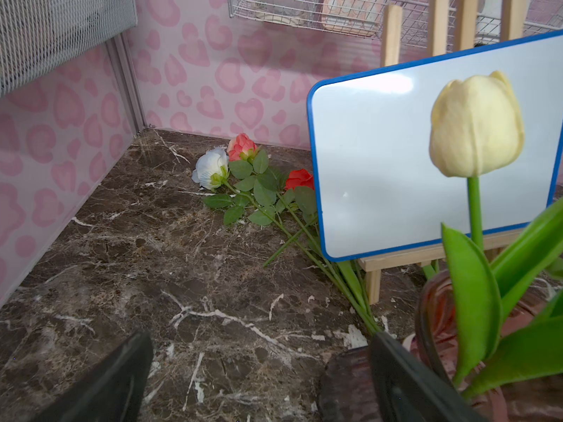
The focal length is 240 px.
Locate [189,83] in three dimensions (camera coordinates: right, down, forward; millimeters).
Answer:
(-224, -290, 553)

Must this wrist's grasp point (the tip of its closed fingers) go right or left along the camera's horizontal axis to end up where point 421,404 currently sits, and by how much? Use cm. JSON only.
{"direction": "right", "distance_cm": 5.0}

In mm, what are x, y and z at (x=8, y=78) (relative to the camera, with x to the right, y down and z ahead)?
(-269, -123, 207)

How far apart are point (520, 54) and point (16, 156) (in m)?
0.645

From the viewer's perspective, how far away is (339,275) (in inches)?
15.46

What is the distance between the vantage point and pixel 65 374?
0.247 meters

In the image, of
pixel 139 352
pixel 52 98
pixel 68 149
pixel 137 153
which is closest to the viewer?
pixel 139 352

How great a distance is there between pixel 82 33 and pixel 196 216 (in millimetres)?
287

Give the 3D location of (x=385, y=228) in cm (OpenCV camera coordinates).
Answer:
(12.6, 2.0, 30.3)

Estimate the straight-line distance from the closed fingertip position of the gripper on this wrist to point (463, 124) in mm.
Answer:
127

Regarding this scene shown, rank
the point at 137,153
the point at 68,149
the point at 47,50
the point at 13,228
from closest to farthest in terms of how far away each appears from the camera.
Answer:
the point at 47,50
the point at 13,228
the point at 68,149
the point at 137,153

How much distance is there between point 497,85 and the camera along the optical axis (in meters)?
0.109

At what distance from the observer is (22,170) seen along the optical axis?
1.085 ft

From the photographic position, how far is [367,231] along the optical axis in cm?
30.1

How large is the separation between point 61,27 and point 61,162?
24.0 centimetres

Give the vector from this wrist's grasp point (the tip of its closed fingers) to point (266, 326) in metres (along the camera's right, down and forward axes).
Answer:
(-0.013, 0.097, 0.228)

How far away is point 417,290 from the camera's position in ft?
1.320

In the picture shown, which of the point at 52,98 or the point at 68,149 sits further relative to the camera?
the point at 68,149

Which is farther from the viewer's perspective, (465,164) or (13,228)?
(13,228)

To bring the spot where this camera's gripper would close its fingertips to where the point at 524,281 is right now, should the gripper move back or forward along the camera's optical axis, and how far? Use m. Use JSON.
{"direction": "forward", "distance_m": 0.045}

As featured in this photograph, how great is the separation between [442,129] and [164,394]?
1.110ft

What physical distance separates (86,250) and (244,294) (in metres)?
0.256

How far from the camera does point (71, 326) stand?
0.910ft

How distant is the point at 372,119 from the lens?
0.257 meters

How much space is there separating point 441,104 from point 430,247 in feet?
0.839

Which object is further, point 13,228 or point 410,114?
point 13,228

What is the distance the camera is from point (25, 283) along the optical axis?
0.298 meters
